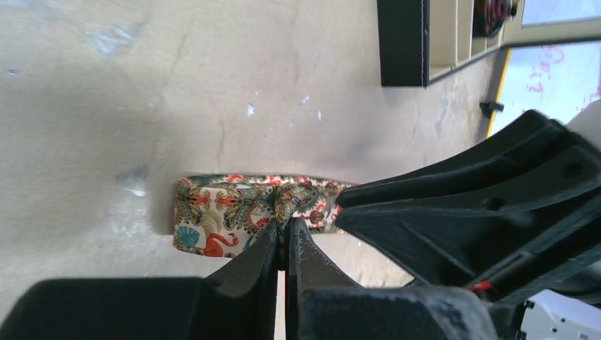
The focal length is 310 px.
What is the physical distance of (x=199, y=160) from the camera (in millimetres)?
187

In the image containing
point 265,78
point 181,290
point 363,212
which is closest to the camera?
point 181,290

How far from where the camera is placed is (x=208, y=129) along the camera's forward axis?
187 mm

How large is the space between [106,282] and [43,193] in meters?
0.140

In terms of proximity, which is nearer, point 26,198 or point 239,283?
point 239,283

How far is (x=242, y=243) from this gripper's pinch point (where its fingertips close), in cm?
3.3

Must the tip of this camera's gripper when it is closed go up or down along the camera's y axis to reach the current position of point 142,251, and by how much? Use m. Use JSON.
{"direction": "down", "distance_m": 0.020}

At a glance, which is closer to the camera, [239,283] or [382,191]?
[239,283]

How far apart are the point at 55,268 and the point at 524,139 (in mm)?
242

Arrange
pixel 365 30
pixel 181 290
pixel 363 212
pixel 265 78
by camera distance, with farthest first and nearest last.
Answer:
pixel 365 30 > pixel 265 78 > pixel 363 212 > pixel 181 290

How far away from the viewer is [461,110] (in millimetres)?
511

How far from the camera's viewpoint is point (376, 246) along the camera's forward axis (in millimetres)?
177

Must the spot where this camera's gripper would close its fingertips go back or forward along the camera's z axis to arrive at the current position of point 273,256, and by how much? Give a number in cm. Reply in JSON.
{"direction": "back", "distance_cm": 5.1}

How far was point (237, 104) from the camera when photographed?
19.9 cm

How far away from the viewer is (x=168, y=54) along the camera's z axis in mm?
163

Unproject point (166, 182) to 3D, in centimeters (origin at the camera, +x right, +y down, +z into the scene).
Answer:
(-8.0, 0.5, 17.5)

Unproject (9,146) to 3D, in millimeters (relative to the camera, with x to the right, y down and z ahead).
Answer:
(-123, -11, 125)

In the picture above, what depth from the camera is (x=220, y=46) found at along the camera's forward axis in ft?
0.601

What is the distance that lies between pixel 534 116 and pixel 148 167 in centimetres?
21.1

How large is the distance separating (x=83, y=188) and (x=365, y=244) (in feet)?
0.938

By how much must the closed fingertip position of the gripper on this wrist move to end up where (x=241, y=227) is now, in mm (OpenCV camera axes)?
(-26, 4, 15)

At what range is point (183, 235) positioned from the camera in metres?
0.167

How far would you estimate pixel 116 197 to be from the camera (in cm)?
15.8

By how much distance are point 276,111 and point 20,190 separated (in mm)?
148

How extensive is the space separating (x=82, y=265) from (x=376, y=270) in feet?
1.065

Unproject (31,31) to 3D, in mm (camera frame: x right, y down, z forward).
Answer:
(-112, -58, 124)

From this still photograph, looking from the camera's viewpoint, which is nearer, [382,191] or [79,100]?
[79,100]
